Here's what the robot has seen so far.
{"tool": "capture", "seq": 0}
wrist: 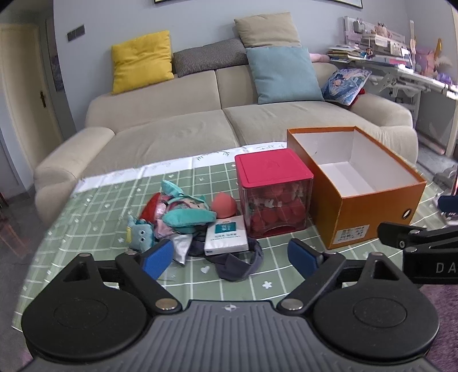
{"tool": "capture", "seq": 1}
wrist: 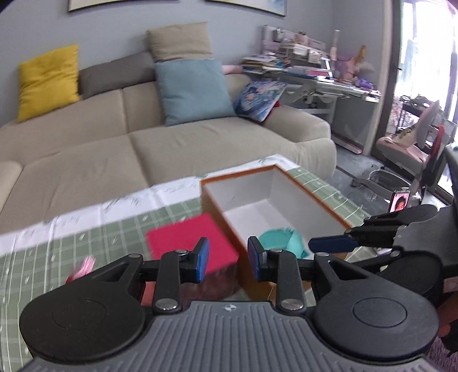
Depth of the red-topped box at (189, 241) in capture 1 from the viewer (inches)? approximately 12.4 inches
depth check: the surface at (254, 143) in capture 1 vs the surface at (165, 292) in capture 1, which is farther the surface at (254, 143) in capture 1
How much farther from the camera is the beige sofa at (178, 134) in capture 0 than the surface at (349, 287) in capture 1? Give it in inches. 32.1 inches
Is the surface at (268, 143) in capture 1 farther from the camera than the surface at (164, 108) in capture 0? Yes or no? no
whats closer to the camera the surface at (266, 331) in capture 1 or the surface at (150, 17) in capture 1 the surface at (266, 331) in capture 1
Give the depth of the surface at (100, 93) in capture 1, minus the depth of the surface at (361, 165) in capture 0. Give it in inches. 17.9 inches
